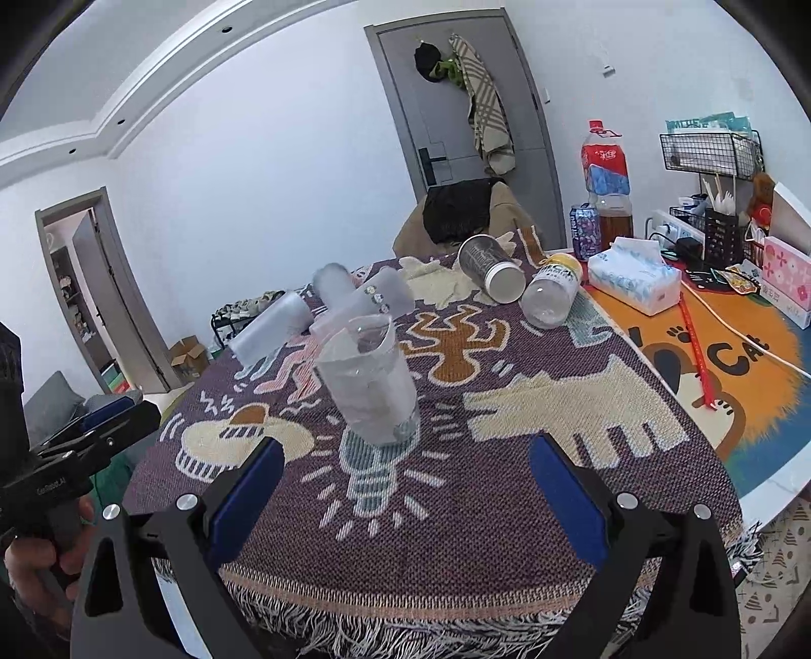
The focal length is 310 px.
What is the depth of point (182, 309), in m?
2.223
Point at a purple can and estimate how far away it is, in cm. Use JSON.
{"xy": [584, 218], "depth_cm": 48.7}
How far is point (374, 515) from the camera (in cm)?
21.5
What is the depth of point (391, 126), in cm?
149.2
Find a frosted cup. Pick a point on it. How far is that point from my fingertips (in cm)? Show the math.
Where the fingertips would meet: at (407, 433), depth ≈ 12.9 cm
Frosted cup: at (361, 364), depth ≈ 22.1 cm
Forward = object depth - fingertip depth = 22.1 - 12.9 = 9.2 cm
Right of the fingertips ≈ -3.2 cm
Down from the fingertips ≈ -2.4 cm
Total distance = √(forward² + right² + down²) = √(9.2² + (-3.2)² + (-2.4)²) = 10.0 cm
